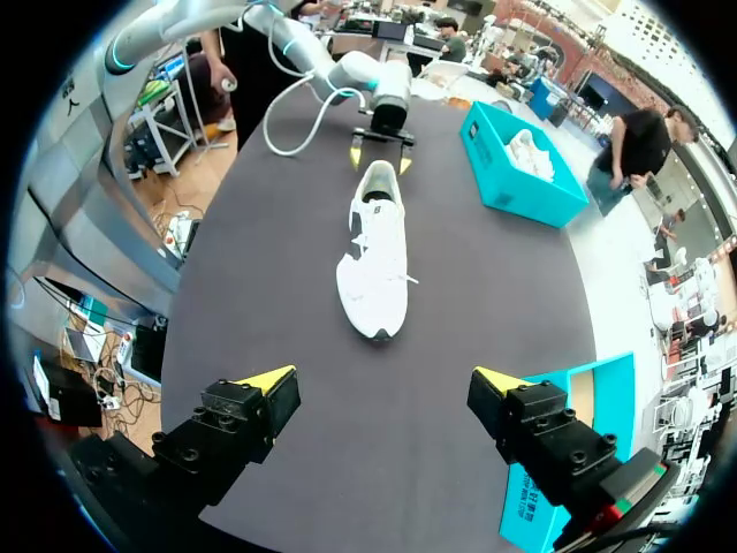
The estimated depth of the spot at pixel [299, 136] from the camera is 0.544 m.
The spot at pixel [220, 305] has a depth from the camera of 0.346 m.
Comparing how far the spot at pixel [260, 384] and the spot at pixel [562, 282] are from the camera, the nearer is the spot at pixel [260, 384].
Of the spot at pixel [450, 152] and the spot at pixel [396, 388], the one in front from the camera's view is the spot at pixel [396, 388].
From the lens, the spot at pixel [478, 294] is about 0.444 m away.
